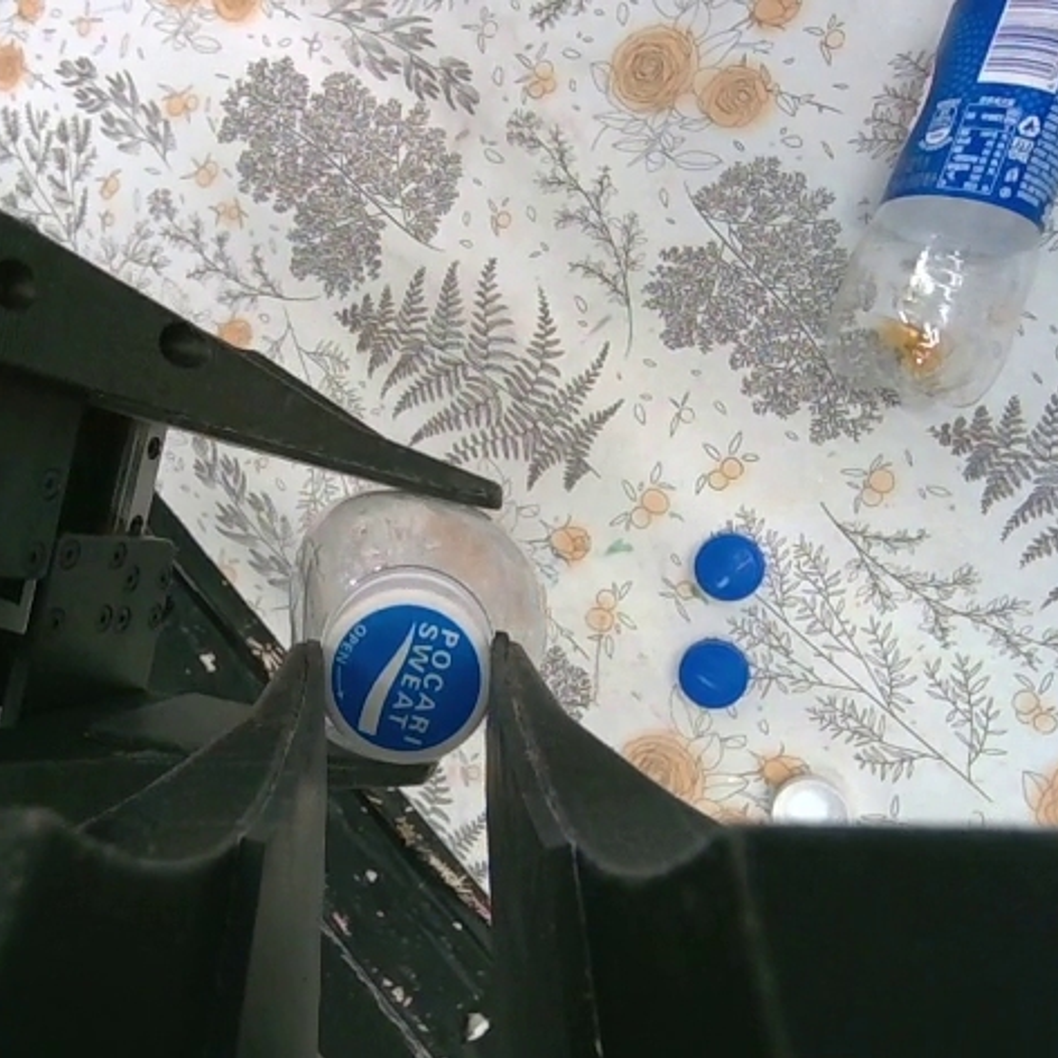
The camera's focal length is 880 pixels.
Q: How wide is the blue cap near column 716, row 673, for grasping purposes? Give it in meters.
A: 0.030 meters or so.
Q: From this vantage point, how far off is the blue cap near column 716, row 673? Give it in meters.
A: It's 0.389 meters away.
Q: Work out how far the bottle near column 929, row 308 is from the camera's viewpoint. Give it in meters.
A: About 0.362 meters.
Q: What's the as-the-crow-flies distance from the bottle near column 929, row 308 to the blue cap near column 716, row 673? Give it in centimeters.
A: The distance is about 17.7 centimeters.
